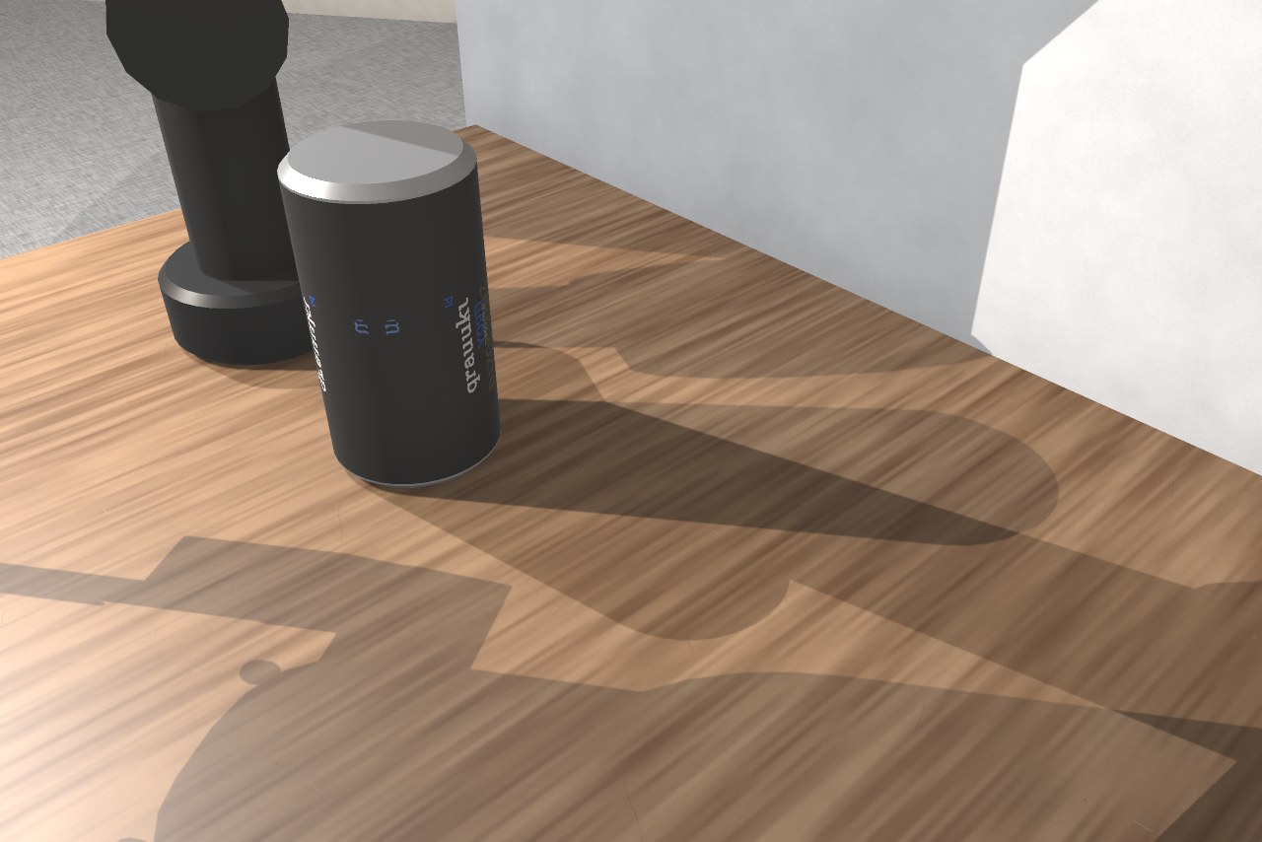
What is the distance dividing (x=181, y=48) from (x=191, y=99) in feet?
0.062

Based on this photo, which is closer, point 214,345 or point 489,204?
point 214,345

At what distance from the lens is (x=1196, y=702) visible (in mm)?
319

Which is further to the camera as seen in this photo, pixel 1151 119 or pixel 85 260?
pixel 85 260

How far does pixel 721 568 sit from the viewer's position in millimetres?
367

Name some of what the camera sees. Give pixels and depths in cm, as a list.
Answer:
- can [395,297]: 35.3 cm

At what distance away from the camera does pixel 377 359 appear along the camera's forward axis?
0.366 meters

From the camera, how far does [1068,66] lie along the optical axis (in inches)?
15.89

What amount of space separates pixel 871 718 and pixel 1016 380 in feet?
0.681

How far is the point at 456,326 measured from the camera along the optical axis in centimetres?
37.1

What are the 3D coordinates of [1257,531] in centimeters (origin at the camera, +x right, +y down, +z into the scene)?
(22.5, 4.0, 38.2)

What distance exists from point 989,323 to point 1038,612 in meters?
0.167

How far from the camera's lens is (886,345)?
48.8cm

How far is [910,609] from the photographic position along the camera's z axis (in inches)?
13.82

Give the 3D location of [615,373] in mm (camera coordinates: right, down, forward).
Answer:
(-7, -21, 470)

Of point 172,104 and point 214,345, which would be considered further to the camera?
point 214,345

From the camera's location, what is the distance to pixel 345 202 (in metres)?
0.333

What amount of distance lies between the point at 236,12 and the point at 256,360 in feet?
0.480
